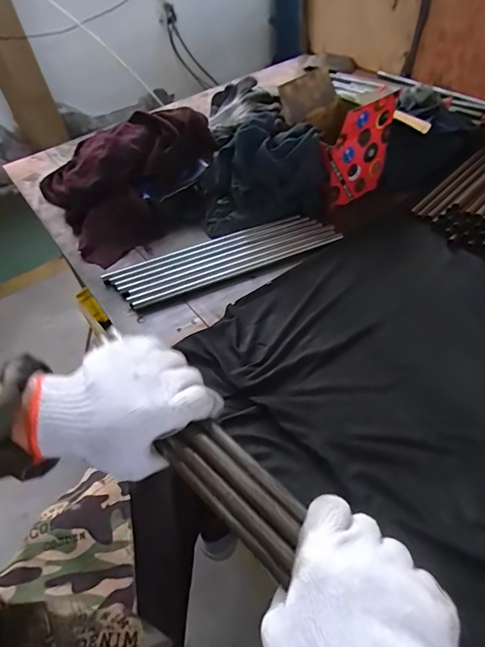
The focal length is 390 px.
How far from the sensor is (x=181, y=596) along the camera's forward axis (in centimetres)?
45.1

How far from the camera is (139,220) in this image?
0.69 m

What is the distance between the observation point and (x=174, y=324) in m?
0.56

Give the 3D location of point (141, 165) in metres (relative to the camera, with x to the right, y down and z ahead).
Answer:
(-0.181, -0.284, 0.699)

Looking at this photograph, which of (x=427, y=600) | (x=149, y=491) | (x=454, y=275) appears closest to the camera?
(x=427, y=600)

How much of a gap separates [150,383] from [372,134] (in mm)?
559

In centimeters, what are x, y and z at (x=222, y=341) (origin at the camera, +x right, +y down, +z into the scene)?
(-2.7, 2.4, 52.2)

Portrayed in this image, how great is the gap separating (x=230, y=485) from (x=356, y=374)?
9.55 inches

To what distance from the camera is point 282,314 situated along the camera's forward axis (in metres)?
0.55

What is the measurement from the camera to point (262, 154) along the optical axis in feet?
2.09

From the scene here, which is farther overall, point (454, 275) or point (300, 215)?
point (300, 215)

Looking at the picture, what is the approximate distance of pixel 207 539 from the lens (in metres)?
0.82

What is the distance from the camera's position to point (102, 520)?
17.33 inches

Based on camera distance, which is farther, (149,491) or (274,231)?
(274,231)

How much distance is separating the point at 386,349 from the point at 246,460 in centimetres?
27.3

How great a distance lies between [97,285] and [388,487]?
510mm

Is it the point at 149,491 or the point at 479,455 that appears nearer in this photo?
the point at 479,455

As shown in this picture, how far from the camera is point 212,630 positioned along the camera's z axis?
2.795ft

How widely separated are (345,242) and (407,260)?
10.0 centimetres

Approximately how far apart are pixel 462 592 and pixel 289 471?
0.17 m

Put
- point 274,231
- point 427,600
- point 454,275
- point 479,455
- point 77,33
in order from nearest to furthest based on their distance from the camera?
point 427,600
point 479,455
point 454,275
point 274,231
point 77,33

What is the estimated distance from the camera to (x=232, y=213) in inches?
26.94

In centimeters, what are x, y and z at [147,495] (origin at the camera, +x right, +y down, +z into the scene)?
(-11.8, 21.3, 48.3)
